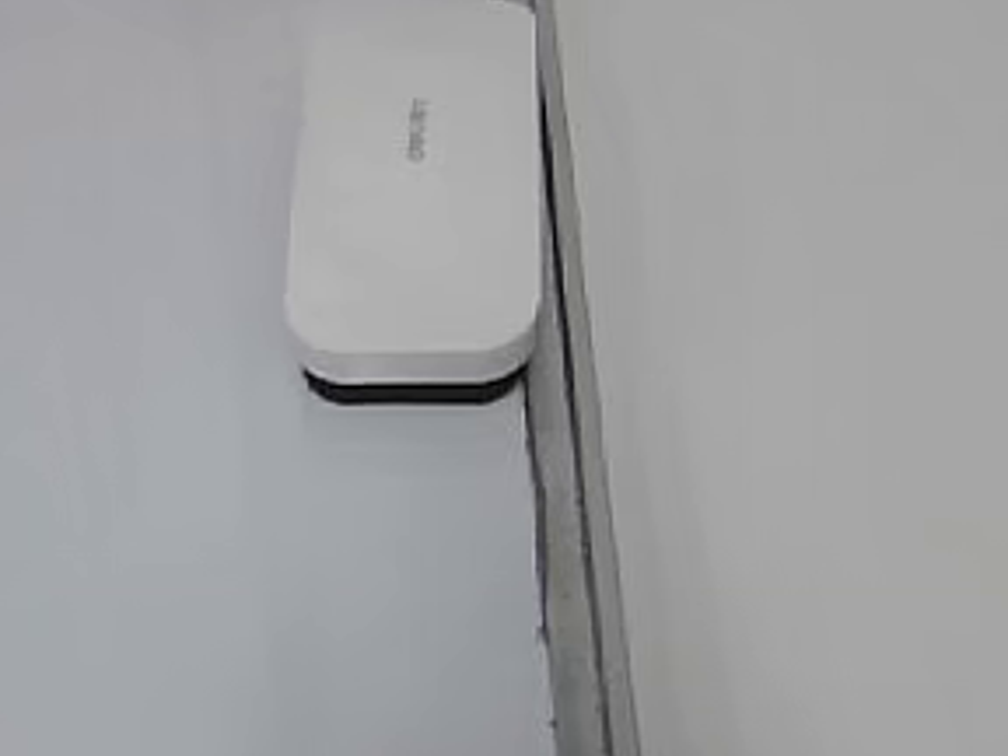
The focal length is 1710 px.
Side to side, the width of the white eraser is about 6 centimetres.
From the lens, the white eraser is about 42 centimetres away.
